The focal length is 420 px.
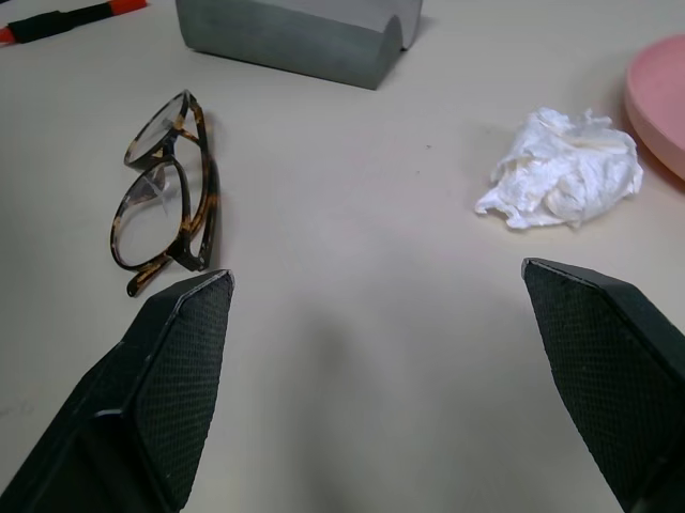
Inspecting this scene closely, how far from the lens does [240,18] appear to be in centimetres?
28.3

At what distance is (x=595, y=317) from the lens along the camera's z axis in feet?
0.238

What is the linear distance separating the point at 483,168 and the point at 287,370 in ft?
0.497

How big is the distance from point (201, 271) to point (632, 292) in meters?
0.153

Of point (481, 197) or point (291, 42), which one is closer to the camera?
point (481, 197)

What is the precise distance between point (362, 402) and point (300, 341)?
0.031 m

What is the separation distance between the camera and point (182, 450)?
0.069 metres

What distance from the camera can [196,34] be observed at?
0.986 feet

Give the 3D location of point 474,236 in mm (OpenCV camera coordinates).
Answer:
(61, -9, 190)

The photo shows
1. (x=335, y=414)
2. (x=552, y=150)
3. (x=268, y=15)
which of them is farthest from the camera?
(x=268, y=15)

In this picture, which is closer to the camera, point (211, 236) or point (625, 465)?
point (625, 465)

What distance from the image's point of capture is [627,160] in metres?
0.187

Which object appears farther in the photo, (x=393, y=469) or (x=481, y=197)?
(x=481, y=197)

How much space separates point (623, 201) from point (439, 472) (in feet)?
0.554

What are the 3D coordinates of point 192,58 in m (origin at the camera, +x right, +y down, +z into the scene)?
(-0.111, -0.150, 0.315)

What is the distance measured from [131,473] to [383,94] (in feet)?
0.866

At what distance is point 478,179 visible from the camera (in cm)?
21.8

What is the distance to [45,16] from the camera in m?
0.340

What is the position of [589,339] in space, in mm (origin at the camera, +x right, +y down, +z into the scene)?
(45, 15, 74)

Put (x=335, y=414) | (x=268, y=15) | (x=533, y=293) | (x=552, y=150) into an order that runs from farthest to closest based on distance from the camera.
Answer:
(x=268, y=15), (x=552, y=150), (x=335, y=414), (x=533, y=293)

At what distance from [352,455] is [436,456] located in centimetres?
2.5

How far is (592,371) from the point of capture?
0.073m

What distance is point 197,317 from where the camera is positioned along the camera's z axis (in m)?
0.078
